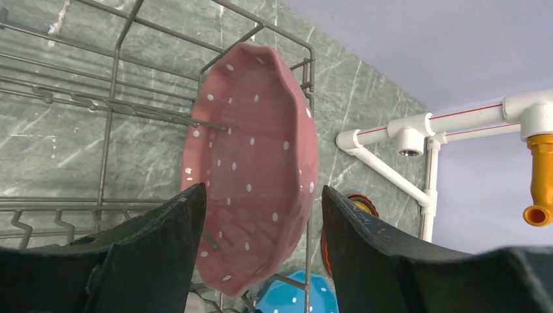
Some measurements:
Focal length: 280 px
Question: Distance between end-effector fingertips and the blue plate seen at (283, 297)?
Options: 52.9 cm | 32.5 cm
Answer: 32.5 cm

Question: Distance between end-effector fingertips and the dish rack seen at (25, 88)?
Options: 18.2 cm | 39.8 cm | 26.9 cm | 12.3 cm
Answer: 26.9 cm

Question: Distance between end-effector fingertips and the pink scalloped plate seen at (252, 161)?
Options: 7.1 cm | 4.4 cm | 2.8 cm
Answer: 7.1 cm

